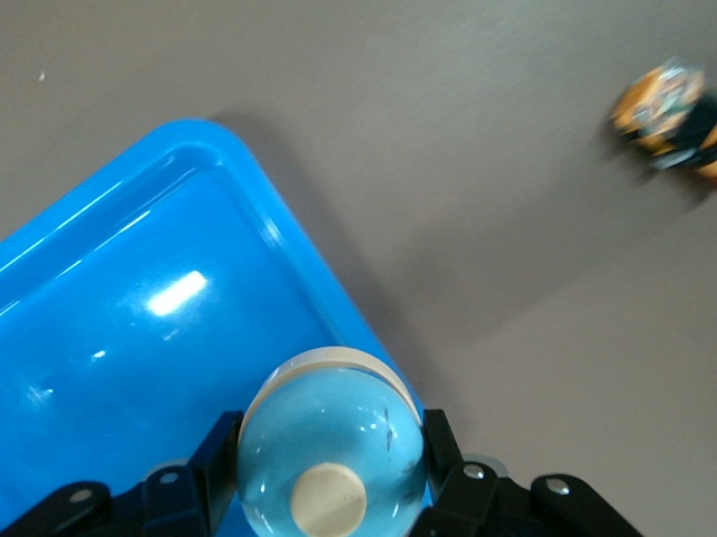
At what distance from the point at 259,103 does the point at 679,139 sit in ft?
0.744

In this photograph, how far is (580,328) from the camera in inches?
10.57

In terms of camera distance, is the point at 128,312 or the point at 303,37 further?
the point at 128,312

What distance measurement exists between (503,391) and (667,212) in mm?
146

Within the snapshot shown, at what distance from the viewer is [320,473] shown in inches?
4.70

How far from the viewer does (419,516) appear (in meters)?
0.089

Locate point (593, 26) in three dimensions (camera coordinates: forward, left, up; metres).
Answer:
(0.240, -0.130, 0.137)

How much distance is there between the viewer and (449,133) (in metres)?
0.251

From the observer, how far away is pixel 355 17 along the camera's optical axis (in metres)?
0.241

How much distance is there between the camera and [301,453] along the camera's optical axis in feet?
0.403

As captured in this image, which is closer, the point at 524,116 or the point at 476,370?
the point at 524,116

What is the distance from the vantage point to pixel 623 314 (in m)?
0.266

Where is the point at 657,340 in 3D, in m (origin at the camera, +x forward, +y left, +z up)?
(0.269, -0.185, -0.044)

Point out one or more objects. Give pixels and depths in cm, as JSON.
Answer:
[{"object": "blue bell", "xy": [333, 449], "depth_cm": 12.3}]

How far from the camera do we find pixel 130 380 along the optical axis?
10.93 inches

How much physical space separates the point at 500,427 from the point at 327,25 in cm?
26.7

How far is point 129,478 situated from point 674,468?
364 millimetres
